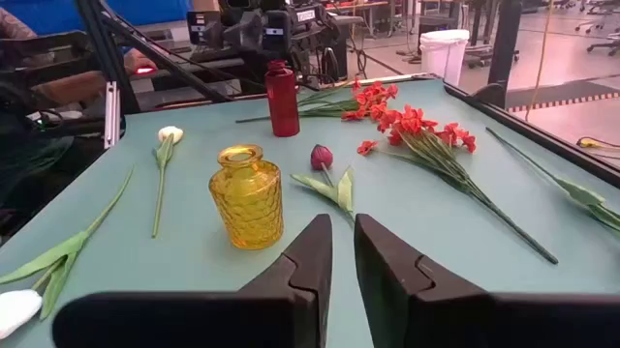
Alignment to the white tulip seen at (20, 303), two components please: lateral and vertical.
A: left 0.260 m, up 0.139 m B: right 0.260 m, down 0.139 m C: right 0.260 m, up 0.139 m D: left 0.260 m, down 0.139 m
D: left 0.260 m, down 0.139 m
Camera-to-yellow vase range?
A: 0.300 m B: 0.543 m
A: 0.300 m
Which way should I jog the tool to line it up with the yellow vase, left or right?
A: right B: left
B: left
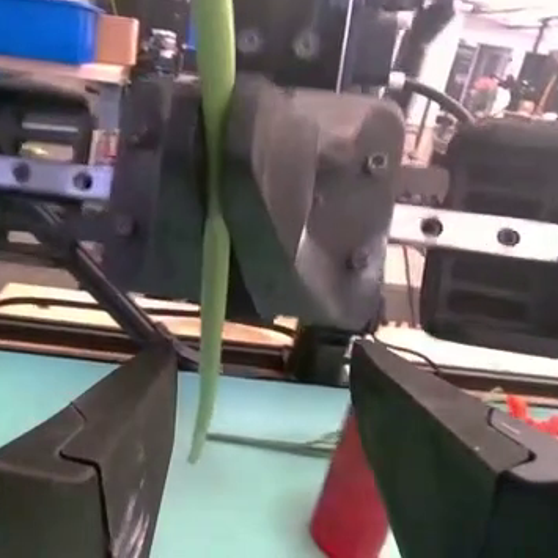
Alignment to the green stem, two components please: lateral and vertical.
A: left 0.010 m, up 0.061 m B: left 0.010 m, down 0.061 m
A: left 0.010 m, up 0.061 m
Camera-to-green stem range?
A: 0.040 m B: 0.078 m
B: 0.078 m
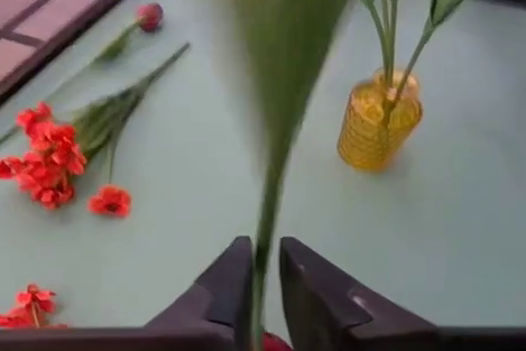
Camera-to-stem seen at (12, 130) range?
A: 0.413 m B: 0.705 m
A: 0.413 m
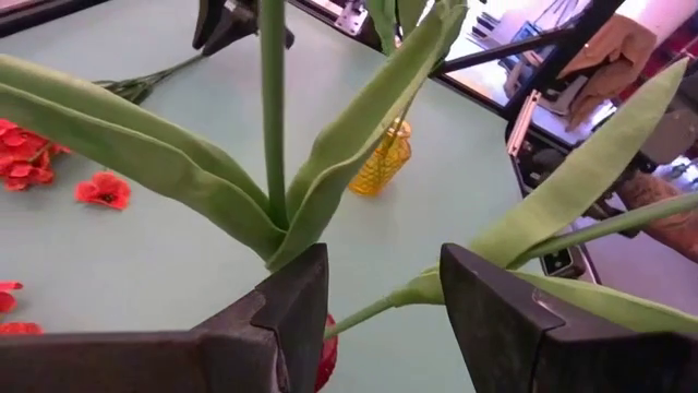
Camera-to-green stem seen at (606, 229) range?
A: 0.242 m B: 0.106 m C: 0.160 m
B: 0.106 m
